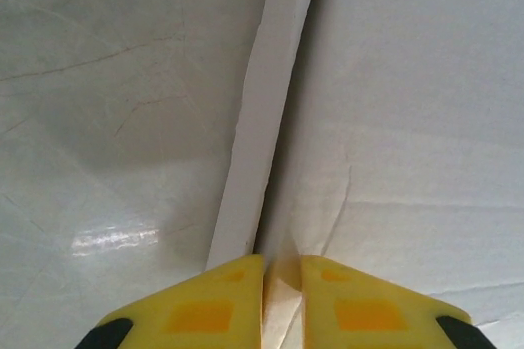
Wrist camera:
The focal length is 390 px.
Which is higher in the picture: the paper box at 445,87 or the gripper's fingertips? the paper box at 445,87
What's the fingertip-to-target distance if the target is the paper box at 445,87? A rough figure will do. 3 in
